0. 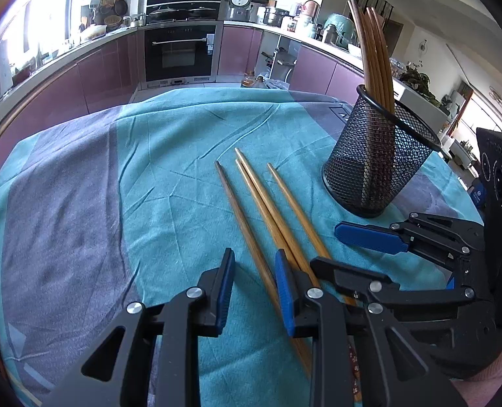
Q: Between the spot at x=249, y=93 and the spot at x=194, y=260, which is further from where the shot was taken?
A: Of the spot at x=194, y=260 and the spot at x=249, y=93, the camera is farther from the spot at x=249, y=93.
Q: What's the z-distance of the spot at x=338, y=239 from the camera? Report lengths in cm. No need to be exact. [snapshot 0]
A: The estimated depth of the spot at x=338, y=239 from the camera is 15cm.
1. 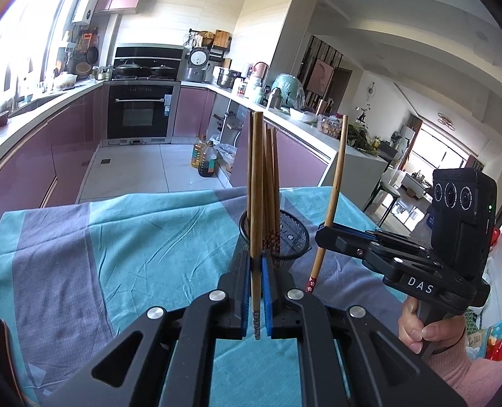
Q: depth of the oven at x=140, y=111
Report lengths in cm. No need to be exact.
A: Along the camera's viewing axis, the oven at x=140, y=111 is 181cm out.
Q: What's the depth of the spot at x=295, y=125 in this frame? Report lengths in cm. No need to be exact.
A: The image puts the spot at x=295, y=125 at a depth of 93cm.
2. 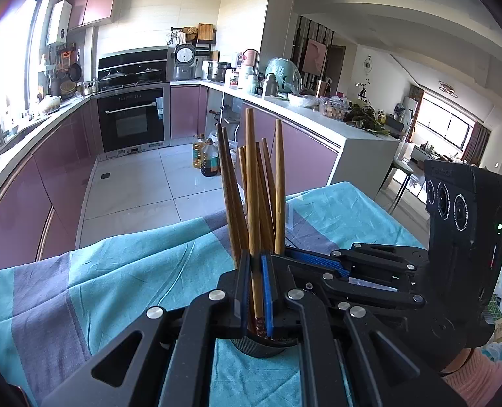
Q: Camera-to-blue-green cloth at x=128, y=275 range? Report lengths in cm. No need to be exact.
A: The blue-green cloth at x=128, y=275 appears at a camera distance of 24cm.
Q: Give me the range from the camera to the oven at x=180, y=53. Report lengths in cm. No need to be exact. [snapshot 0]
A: The z-distance from the camera to the oven at x=180, y=53 is 158cm.
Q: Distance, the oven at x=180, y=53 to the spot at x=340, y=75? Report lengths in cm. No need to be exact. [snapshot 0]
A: The vector from the oven at x=180, y=53 to the spot at x=340, y=75 has a length of 171cm.
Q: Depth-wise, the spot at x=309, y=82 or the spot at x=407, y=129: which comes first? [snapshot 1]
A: Looking at the spot at x=309, y=82 and the spot at x=407, y=129, what sits nearer the lens is the spot at x=309, y=82.
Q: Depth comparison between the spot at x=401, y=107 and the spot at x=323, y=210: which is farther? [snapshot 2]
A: Of the pair the spot at x=401, y=107 and the spot at x=323, y=210, the one farther out is the spot at x=401, y=107.
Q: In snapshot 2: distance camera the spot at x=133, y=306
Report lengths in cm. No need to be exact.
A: From the lens, the spot at x=133, y=306 is about 21cm away.
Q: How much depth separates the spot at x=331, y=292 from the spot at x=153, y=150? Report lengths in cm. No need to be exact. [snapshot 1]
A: The depth of the spot at x=153, y=150 exceeds that of the spot at x=331, y=292 by 172cm.
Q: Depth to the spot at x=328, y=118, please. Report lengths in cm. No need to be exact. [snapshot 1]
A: The spot at x=328, y=118 is at a depth of 103cm.
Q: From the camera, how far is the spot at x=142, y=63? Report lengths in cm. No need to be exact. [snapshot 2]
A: The spot at x=142, y=63 sits 162cm from the camera.
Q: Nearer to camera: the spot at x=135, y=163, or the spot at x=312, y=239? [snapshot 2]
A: Between the spot at x=135, y=163 and the spot at x=312, y=239, the one more in the foreground is the spot at x=312, y=239.
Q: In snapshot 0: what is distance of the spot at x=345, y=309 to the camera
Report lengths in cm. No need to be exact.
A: Seen from the camera, the spot at x=345, y=309 lies at a depth of 7cm.
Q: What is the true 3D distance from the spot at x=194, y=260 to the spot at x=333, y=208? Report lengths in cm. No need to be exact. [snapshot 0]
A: The spot at x=194, y=260 and the spot at x=333, y=208 are 12cm apart.
